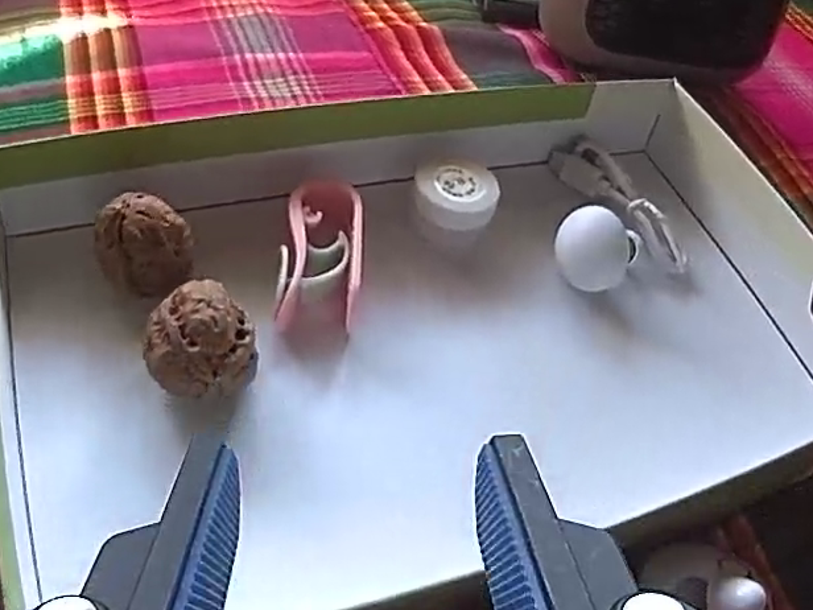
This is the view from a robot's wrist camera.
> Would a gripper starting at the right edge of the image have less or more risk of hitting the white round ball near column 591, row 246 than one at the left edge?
More.
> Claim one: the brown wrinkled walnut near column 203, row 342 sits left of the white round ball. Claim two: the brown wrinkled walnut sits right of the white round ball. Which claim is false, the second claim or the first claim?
The second claim.
